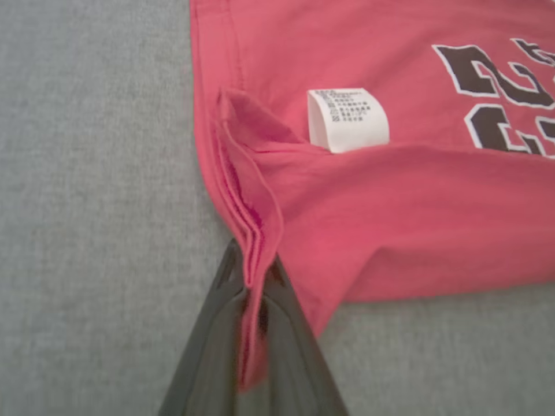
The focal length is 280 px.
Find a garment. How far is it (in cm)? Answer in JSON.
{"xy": [472, 207], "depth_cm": 12.3}
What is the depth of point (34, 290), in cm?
8.7
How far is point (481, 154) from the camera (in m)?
0.128
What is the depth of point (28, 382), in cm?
8.0
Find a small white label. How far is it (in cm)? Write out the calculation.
Pixel: (349, 125)
Edge pixels: (308, 121), (386, 119)
Size in the image = √((386 - 308)² + (121 - 119)²) = 78 px
Real size ≈ 3.2 cm
Distance = focal length · real size / size in the image = 280 · 3.2 / 78 = 11.5 cm
